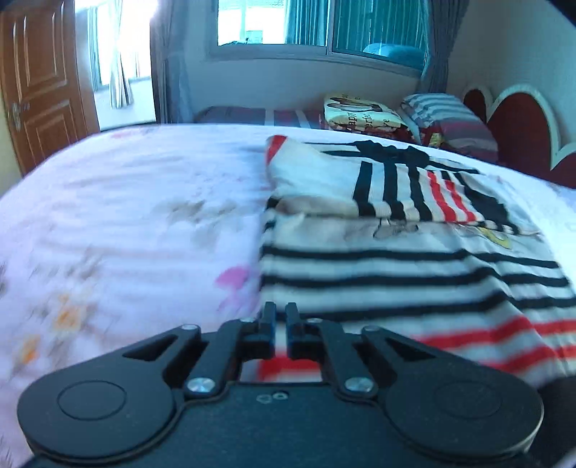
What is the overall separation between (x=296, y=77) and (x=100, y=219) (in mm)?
1750

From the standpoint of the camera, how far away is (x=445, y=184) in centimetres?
35.9

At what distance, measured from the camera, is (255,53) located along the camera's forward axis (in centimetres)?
148.4

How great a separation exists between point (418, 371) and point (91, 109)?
102.40 inches

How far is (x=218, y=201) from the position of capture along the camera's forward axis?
294mm

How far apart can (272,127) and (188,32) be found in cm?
152.7

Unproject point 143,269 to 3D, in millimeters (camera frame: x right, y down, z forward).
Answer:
(-117, 22, 205)

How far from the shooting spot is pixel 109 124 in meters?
2.713

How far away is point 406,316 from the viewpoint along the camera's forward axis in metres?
0.185

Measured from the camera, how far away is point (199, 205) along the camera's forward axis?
28.4cm

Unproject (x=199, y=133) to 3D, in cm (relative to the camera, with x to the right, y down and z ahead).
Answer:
(-16.0, -21.7, 48.0)

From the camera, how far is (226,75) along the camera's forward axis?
5.071ft

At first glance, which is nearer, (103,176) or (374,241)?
(374,241)

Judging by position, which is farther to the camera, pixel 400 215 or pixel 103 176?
pixel 103 176

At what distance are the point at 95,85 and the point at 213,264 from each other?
13.324 feet

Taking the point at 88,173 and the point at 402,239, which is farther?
the point at 88,173

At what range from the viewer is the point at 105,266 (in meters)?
0.201

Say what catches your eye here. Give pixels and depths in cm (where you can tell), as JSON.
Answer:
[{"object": "small cream sweater", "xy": [396, 259], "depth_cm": 23.2}, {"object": "wooden door", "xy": [40, 79]}, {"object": "pink floral bedsheet", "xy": [126, 223], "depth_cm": 24.9}, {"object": "red headboard", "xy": [518, 130]}, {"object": "folded blanket", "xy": [364, 112], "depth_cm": 127.5}]
